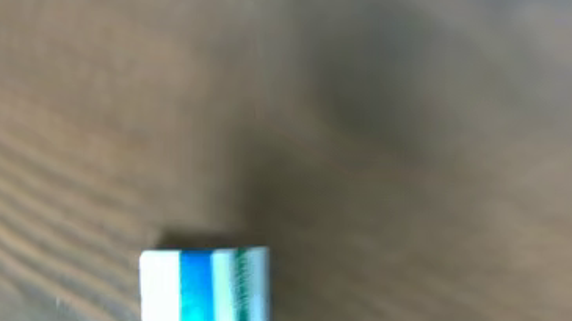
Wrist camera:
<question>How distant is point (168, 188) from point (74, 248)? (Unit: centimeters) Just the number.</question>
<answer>5.0</answer>
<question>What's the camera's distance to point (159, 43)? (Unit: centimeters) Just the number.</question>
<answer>25.9</answer>
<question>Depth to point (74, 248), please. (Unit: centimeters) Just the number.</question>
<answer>22.4</answer>
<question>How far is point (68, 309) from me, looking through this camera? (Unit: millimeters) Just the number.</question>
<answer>215</answer>
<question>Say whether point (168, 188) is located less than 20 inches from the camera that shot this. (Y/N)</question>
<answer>Y</answer>
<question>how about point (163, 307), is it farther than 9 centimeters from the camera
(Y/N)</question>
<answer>Y</answer>
